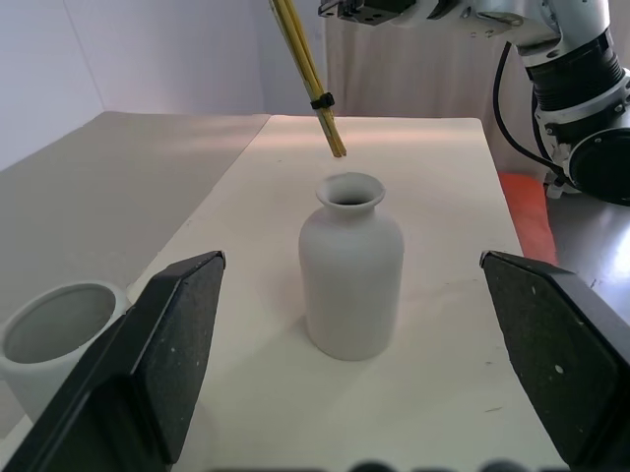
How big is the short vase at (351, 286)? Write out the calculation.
Physical span ≈ 14.7 cm
Opposite edges: (351, 172), (351, 360)
Apparent span = 360 - 172 = 188 px
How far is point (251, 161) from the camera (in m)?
0.63
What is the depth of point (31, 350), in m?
0.17
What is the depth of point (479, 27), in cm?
27.9
